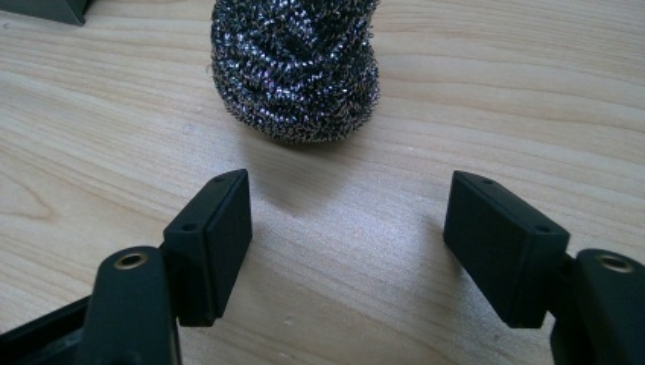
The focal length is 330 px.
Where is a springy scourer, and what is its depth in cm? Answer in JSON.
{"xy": [297, 72], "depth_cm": 8.9}
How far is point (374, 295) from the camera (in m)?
0.100
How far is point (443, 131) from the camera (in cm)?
12.9
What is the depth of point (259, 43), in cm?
8.9
